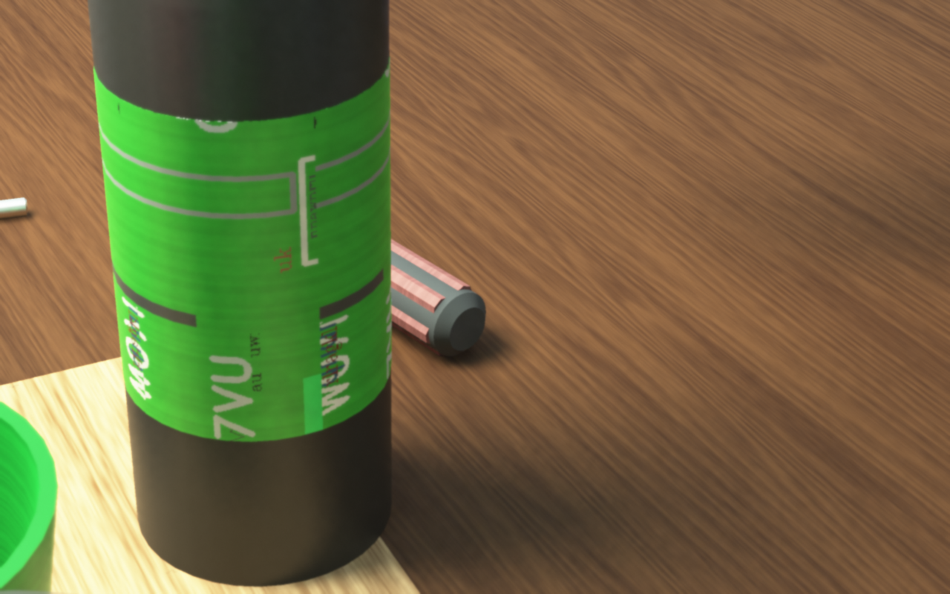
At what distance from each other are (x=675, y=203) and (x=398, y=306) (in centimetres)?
11.7

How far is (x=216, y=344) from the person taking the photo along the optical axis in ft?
1.248

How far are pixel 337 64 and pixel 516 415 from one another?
0.144 meters

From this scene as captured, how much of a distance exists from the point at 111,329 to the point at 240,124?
16.5 centimetres

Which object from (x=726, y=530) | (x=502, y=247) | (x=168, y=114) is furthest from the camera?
(x=502, y=247)

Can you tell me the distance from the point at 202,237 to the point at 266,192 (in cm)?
1.7

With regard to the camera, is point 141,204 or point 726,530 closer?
point 141,204

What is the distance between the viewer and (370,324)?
0.396 meters

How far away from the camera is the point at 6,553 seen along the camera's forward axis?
0.336 meters

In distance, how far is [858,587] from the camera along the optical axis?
1.372 ft

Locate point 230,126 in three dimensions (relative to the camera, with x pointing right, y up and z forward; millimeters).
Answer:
(-47, 33, 354)

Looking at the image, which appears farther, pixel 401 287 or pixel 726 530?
pixel 401 287

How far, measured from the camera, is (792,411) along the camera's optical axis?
0.477 meters

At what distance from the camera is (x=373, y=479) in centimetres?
41.8

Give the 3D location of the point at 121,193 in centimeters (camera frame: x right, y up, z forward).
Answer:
(-7.2, 2.1, 37.5)

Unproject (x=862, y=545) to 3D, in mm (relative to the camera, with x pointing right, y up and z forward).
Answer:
(90, -58, 431)

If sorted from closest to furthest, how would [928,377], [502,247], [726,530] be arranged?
[726,530]
[928,377]
[502,247]

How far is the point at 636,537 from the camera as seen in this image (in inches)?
17.02

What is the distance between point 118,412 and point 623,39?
0.927 ft

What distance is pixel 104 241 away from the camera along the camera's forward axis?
21.47 inches

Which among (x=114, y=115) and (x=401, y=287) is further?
(x=401, y=287)

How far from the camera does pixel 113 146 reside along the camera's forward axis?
1.216 feet

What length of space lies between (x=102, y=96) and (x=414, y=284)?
0.141 meters
